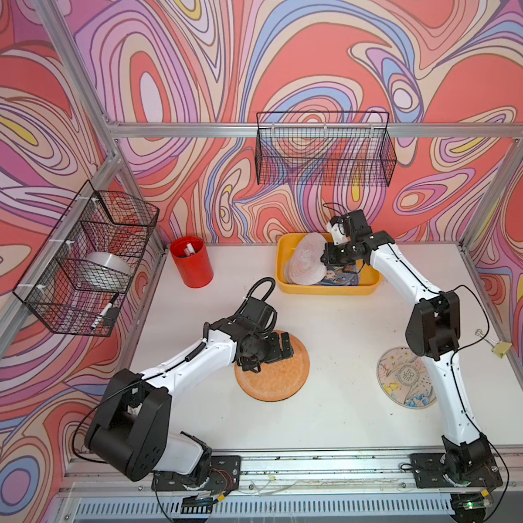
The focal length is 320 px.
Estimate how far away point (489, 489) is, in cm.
72.3
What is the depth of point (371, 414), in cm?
84.1
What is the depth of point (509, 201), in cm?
102.6
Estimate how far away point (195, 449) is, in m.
0.625
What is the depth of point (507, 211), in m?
1.035
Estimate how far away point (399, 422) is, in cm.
83.3
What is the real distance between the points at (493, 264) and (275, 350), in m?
0.830
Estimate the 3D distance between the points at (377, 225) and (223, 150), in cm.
60.8
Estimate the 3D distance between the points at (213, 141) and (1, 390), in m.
0.777
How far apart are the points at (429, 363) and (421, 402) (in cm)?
26.4
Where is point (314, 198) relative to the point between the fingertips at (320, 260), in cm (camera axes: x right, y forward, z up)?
-1.4, 11.1, 22.4
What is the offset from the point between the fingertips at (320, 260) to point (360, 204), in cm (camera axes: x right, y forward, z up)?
14.9, 13.1, 20.6
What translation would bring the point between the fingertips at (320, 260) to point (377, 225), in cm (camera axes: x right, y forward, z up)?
22.8, 19.7, 14.1
